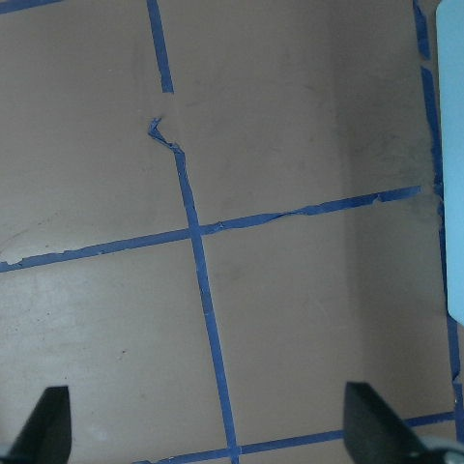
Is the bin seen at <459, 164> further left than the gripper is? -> no
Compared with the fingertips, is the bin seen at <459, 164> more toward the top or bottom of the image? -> The bin seen at <459, 164> is closer to the top edge than the fingertips.
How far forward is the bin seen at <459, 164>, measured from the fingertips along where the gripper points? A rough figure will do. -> About 25cm, forward only.
